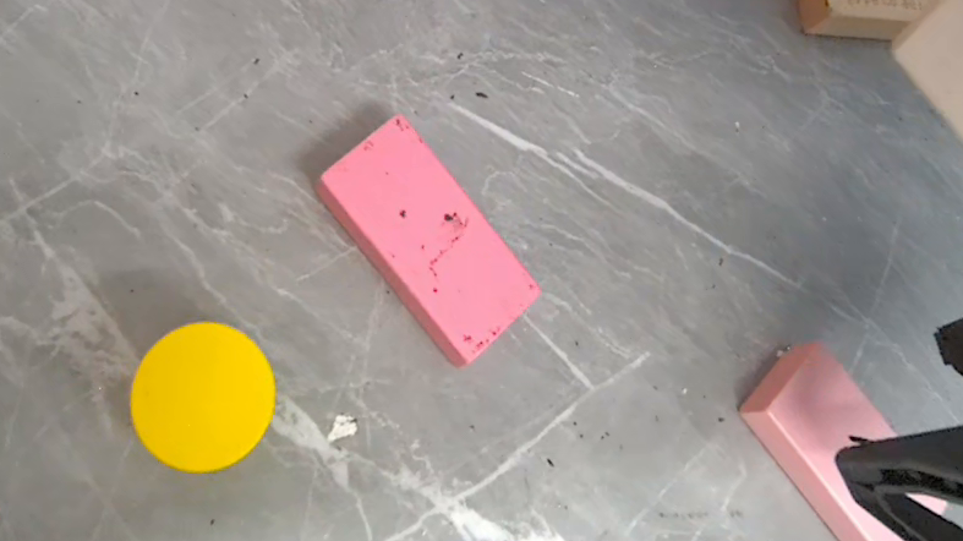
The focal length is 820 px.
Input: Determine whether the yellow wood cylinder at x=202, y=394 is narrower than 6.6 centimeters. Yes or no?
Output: Yes.
